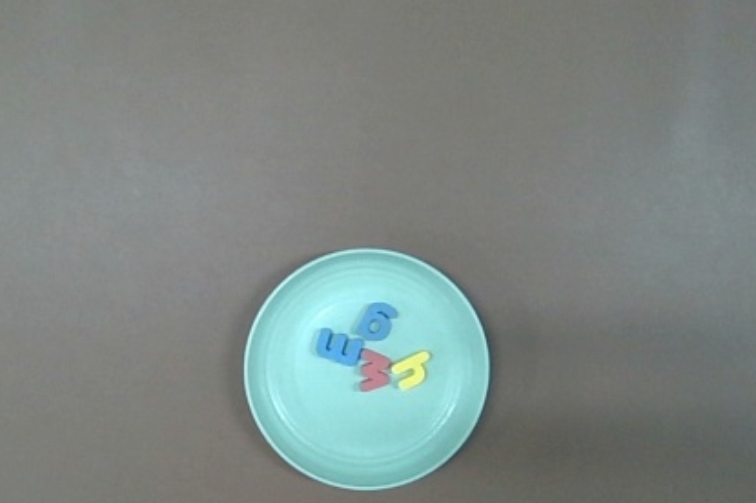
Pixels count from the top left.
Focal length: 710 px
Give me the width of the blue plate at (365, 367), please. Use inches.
~7.9 in
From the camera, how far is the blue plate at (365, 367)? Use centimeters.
~59.6 cm
